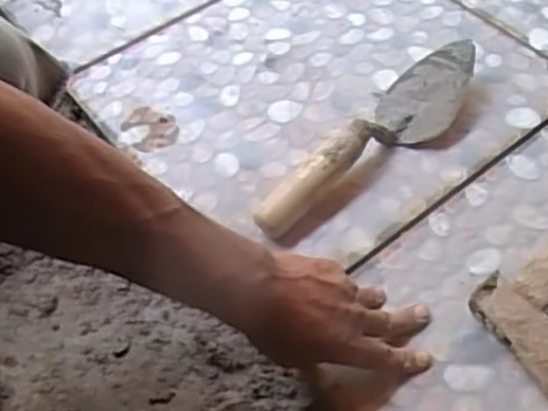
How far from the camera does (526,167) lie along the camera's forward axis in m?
0.645

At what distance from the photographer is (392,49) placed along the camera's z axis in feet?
2.532

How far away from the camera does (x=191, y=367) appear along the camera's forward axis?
62.3cm

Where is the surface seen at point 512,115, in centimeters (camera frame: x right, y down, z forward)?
(23.5, -8.7, 67.9)

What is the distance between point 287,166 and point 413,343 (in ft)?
0.713

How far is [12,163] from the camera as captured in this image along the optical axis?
0.366 metres

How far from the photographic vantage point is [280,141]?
0.720m

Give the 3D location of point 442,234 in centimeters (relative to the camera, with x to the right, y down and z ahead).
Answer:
(14.9, 2.5, 61.9)

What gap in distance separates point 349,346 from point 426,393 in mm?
83

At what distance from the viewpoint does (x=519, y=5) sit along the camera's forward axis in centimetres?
77.6

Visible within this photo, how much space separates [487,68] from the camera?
0.730 m

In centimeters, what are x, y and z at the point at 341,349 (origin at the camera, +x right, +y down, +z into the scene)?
(5.0, 9.8, 50.6)

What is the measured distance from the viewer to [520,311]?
21.22 inches

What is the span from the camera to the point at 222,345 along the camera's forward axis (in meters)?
0.623
